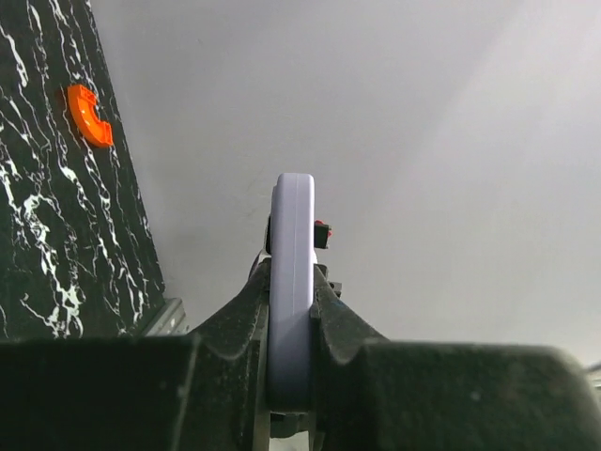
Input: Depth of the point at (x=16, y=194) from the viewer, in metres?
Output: 0.365 m.
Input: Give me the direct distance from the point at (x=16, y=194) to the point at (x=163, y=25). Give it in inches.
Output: 14.7 in.
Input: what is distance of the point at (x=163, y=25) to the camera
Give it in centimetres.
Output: 58.8 cm.
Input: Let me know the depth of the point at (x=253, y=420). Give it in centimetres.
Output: 6.9 cm.
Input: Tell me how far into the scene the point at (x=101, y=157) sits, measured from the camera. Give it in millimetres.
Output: 533 mm.
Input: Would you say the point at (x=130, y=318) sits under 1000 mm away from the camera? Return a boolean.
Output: True
